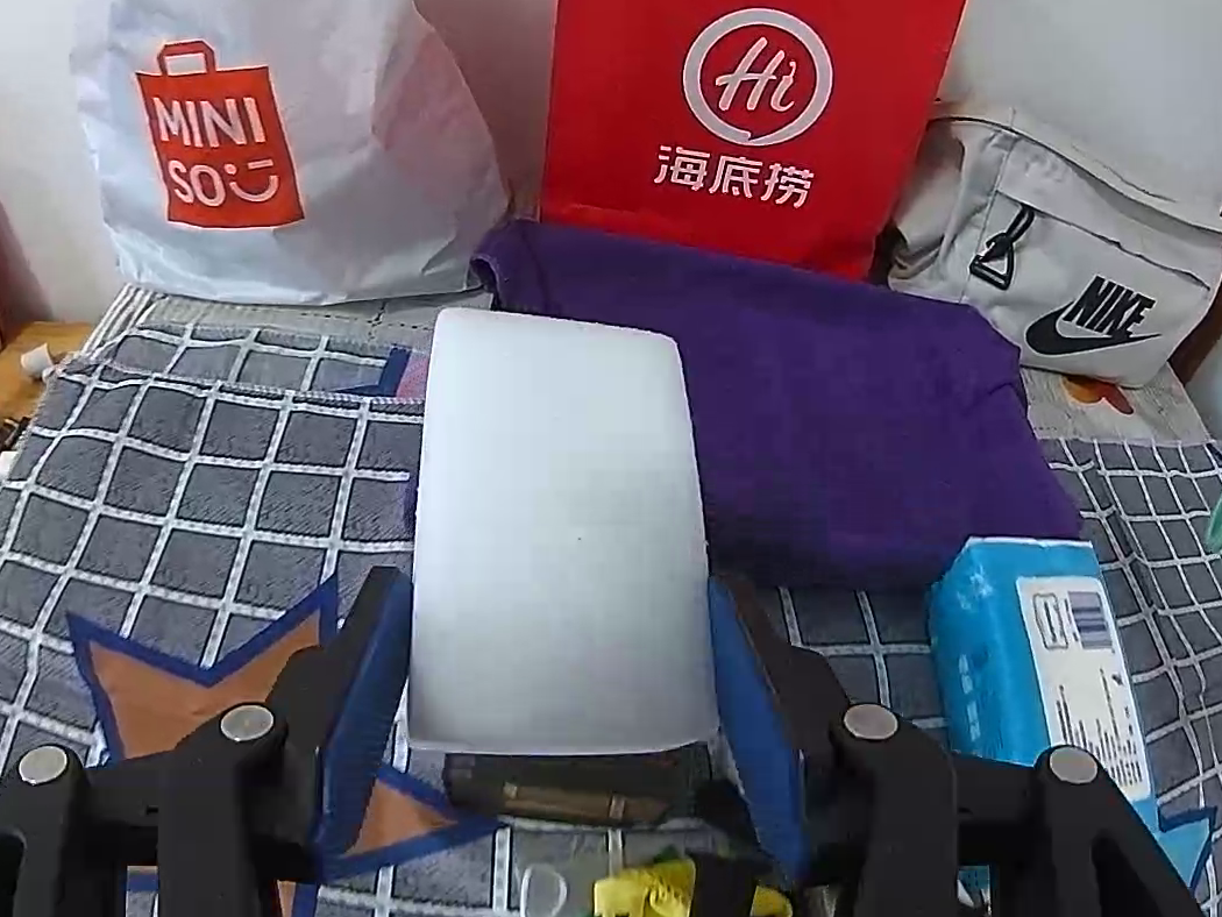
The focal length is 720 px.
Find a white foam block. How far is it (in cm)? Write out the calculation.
Pixel: (559, 526)
Edge pixels: (414, 530), (704, 538)
Span in the image = sqrt((704 - 414)**2 + (538 - 530)**2) = 290 px
True span ~ 4.8 cm
Distance from the camera = focal length * true span / span in the image = 720 * 4.8 / 290 = 11.9 cm
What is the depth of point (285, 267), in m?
0.376
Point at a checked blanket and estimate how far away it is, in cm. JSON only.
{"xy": [196, 481], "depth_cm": 32.7}
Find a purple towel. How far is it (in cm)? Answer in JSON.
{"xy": [814, 411], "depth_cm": 40.2}
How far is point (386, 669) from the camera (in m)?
0.095
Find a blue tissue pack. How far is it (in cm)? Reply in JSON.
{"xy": [1046, 655], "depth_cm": 24.4}
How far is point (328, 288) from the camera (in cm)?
39.4
